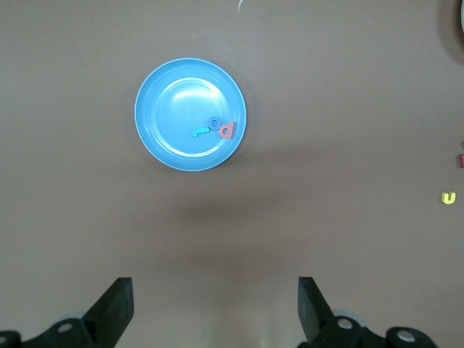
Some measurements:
Input: pointing at the blue plate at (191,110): required horizontal and vertical move
A) right: 7.0 cm, down: 15.3 cm
B) left: 7.0 cm, down: 15.3 cm
C) left: 7.0 cm, up: 15.3 cm
D) right: 7.0 cm, up: 15.3 cm
Output: C)
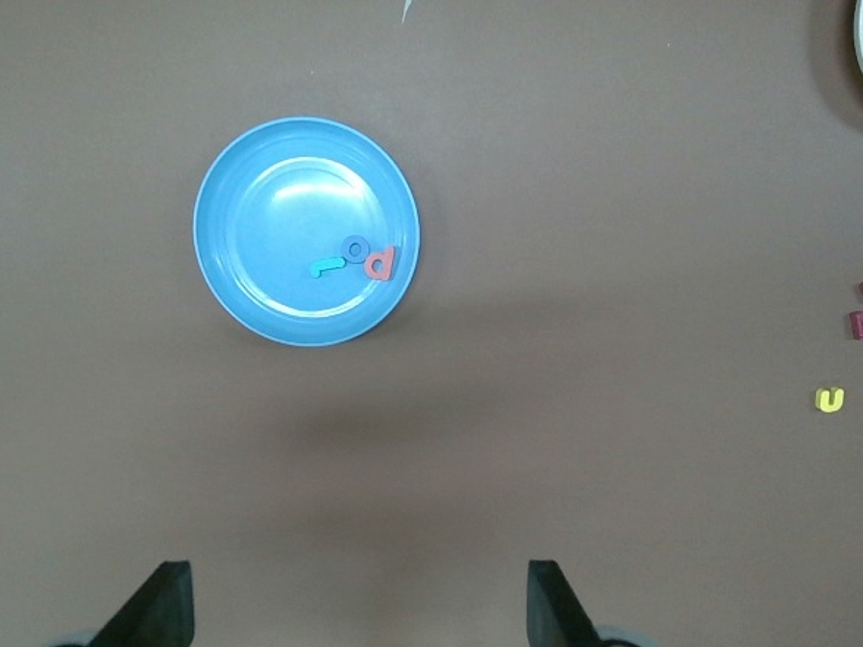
Input: pointing at the blue plate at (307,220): required horizontal and vertical move
A) left: 7.2 cm, down: 15.6 cm
B) right: 7.2 cm, down: 15.6 cm
C) right: 7.2 cm, up: 15.6 cm
D) left: 7.2 cm, up: 15.6 cm
Output: D)
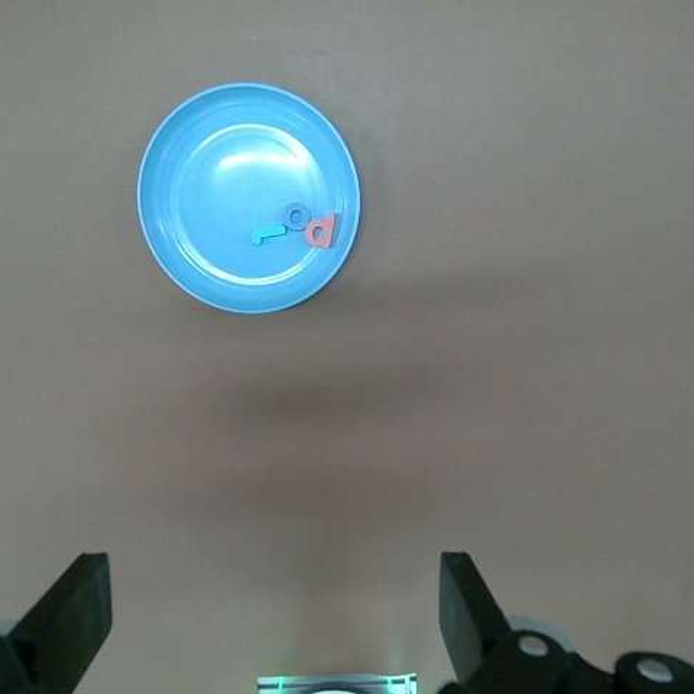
Input: pointing at the blue plate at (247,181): required horizontal and vertical move
A) left: 4.9 cm, down: 18.8 cm
B) right: 4.9 cm, down: 18.8 cm
C) right: 4.9 cm, up: 18.8 cm
D) left: 4.9 cm, up: 18.8 cm
Output: D)
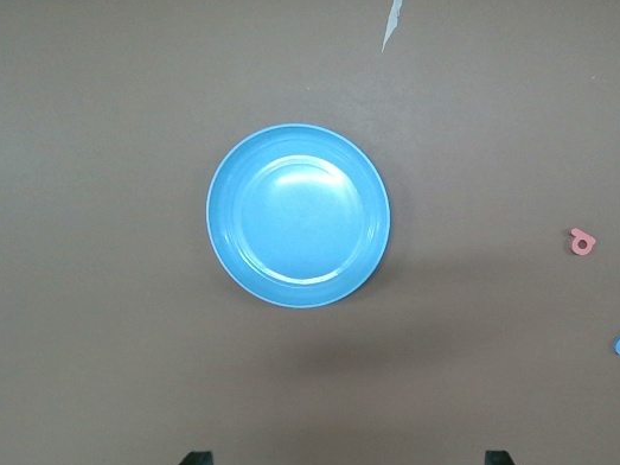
Input: pointing at the blue plate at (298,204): required horizontal and vertical move
A) left: 8.1 cm, up: 12.3 cm
B) right: 8.1 cm, up: 12.3 cm
C) right: 8.1 cm, down: 12.3 cm
D) left: 8.1 cm, down: 12.3 cm
Output: A)
